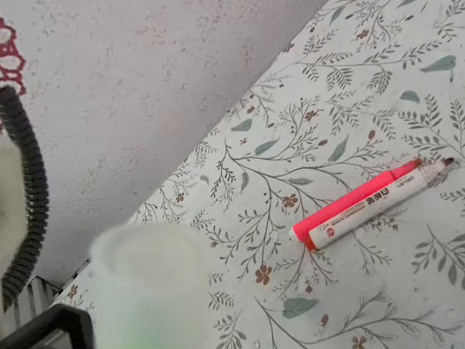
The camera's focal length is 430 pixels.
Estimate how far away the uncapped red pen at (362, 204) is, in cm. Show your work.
Real size: about 12.8 cm
Opposite edges: (299, 241), (441, 159)
Apparent size = sqrt((441 - 299)^2 + (241 - 159)^2) = 164 px
Depth = focal length * real size / apparent size = 430 * 12.8 / 164 = 33.6 cm
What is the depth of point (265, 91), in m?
0.554
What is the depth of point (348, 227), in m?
0.362
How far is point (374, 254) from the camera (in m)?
0.345
